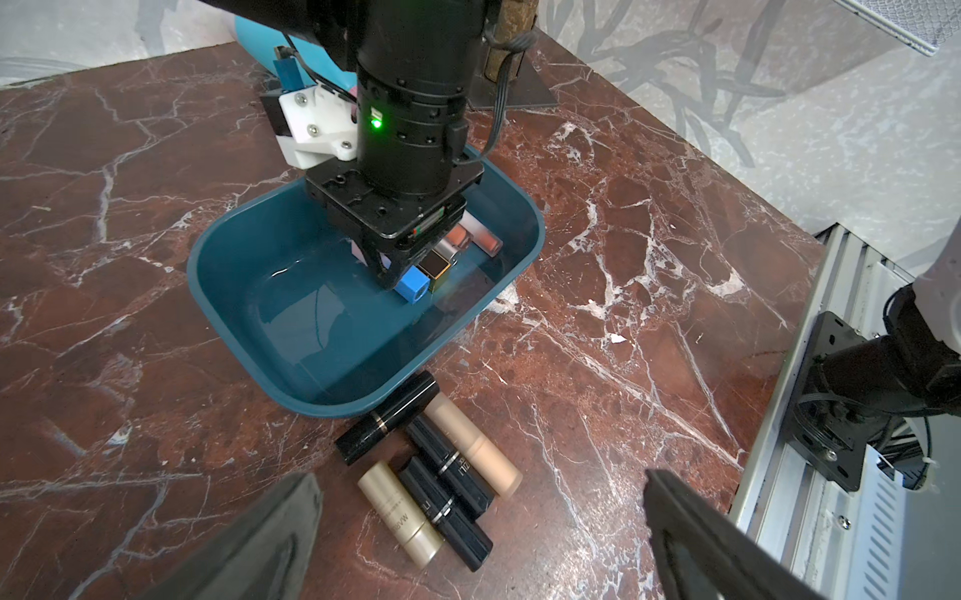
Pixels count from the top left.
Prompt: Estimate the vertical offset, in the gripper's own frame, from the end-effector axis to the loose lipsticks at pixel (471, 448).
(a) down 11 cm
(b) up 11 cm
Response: a

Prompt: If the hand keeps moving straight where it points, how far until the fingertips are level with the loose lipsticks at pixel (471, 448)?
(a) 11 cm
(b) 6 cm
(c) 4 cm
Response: a

